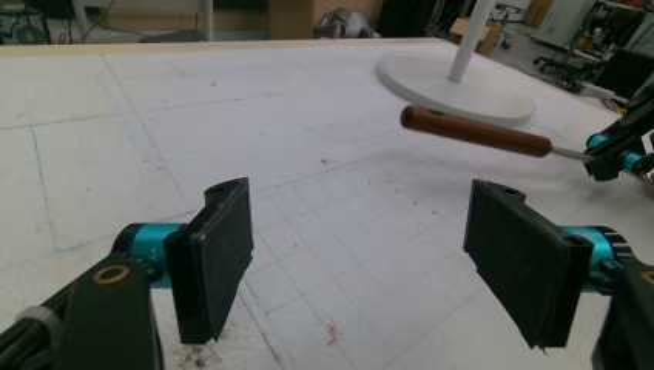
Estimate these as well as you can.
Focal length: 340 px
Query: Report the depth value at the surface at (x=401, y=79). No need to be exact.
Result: About 41 cm.
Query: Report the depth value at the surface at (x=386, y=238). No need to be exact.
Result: About 21 cm.
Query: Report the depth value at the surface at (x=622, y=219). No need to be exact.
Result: About 27 cm.
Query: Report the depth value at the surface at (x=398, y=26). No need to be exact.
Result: About 294 cm.
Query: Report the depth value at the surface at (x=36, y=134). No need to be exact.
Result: About 23 cm.
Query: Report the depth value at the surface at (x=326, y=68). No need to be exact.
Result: About 42 cm.
